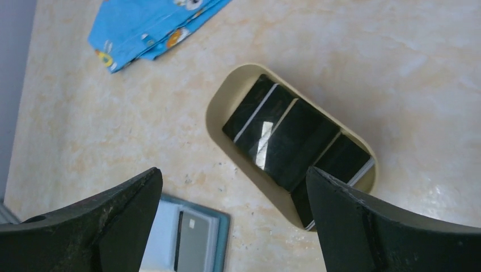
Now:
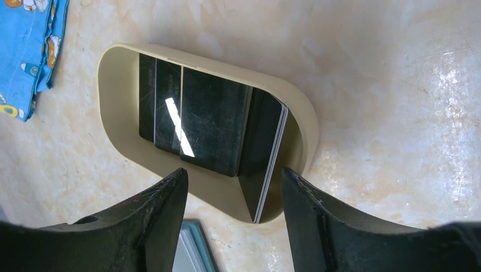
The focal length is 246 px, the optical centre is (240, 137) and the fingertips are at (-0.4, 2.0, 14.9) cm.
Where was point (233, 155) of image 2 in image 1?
[299, 176]
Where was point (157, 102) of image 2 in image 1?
[257, 114]
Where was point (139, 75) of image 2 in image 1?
[251, 89]
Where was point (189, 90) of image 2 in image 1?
[291, 117]
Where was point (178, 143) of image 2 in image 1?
[257, 150]
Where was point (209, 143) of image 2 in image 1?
[284, 159]
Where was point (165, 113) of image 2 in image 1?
[259, 124]
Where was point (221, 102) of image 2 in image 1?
[311, 135]
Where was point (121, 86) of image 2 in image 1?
[233, 89]
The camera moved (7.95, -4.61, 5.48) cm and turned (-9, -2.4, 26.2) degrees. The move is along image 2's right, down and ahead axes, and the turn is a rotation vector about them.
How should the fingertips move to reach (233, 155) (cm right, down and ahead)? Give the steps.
In image 1: (299, 176)
Lens distortion: small
With the camera's turn undone = (299, 176) rotated by (9, 2.4, -26.2) degrees = (312, 106)
Parallax in x = 312 - 233 = 79 px
Pixels from centre = 312 - 240 = 72 px
Depth = (focal length × move right - pixels from centre × move ahead) / parallax = (246 × 7.95 - 72 × 5.48) / 79 = (1955.7 - 394.56) / 79 = 1561.14 / 79 = 19.8 cm
Right of the camera = (x - centre x) × depth / focal length = (233 - 240) × 19.8 / 246 = -0.6 cm
Down from the camera = (y - centre y) × depth / focal length = (155 - 137) × 19.8 / 246 = 1.4 cm
Offset = (right, down, depth) - fingertips = (-0.6, 1.4, 19.8) - (-0.4, 2.0, 14.9) = (-0.2, -0.6, 4.9) cm
Would closing now pinch that exact spot? no
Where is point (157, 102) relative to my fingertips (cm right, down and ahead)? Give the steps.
In image 1: (257, 114)
Lens distortion: small
With the camera's turn undone = (257, 114) rotated by (9, 2.4, -26.2) degrees = (247, 68)
Parallax in x = 247 - 157 = 90 px
Pixels from centre = 247 - 240 = 7 px
Depth = (focal length × move right - pixels from centre × move ahead) / parallax = (246 × 7.95 - 7 × 5.48) / 90 = (1955.7 - 38.36) / 90 = 1917.34 / 90 = 21.3 cm
Right of the camera = (x - centre x) × depth / focal length = (157 - 240) × 21.3 / 246 = -7.2 cm
Down from the camera = (y - centre y) × depth / focal length = (102 - 137) × 21.3 / 246 = -3.0 cm
Offset = (right, down, depth) - fingertips = (-7.2, -3.0, 21.3) - (-0.4, 2.0, 14.9) = (-6.8, -5.0, 6.4) cm
Would closing now pinch that exact spot? no
